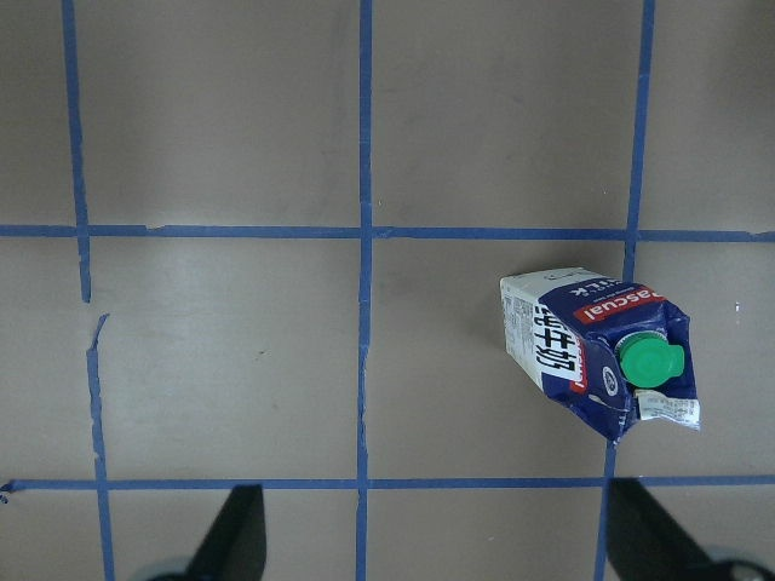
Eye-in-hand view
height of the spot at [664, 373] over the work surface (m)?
Its height is 0.192 meters.
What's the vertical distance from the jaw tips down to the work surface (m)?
The tips are 0.348 meters up.
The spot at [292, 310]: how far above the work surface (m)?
It's 0.000 meters up.
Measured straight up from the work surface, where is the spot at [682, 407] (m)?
It's 0.197 meters up.
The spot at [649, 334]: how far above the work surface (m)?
Its height is 0.185 meters.
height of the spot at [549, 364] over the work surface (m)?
It's 0.115 meters up.
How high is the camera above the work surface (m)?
It's 0.496 meters up.
